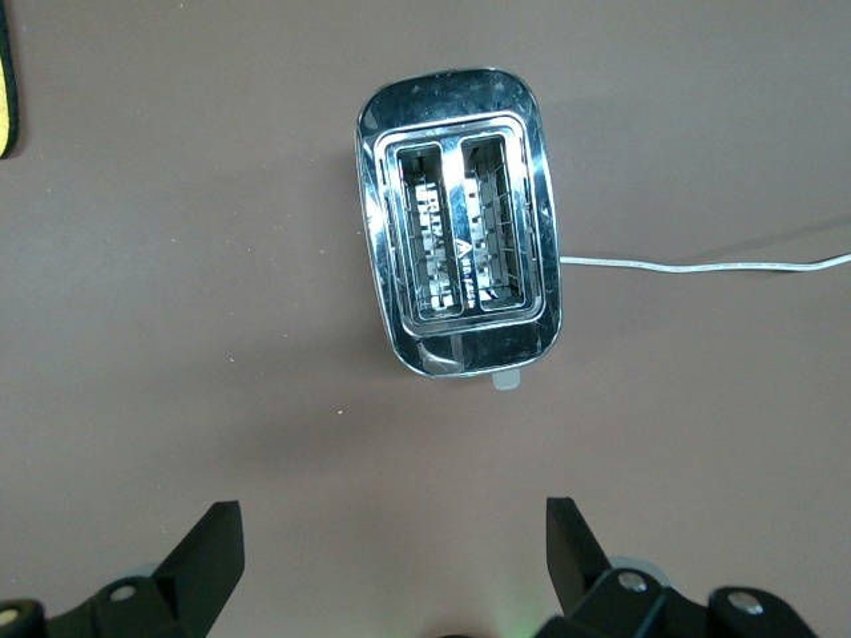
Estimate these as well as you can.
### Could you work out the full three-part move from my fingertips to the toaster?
Right: 3.8 centimeters, up: 10.6 centimeters, forward: 27.0 centimeters

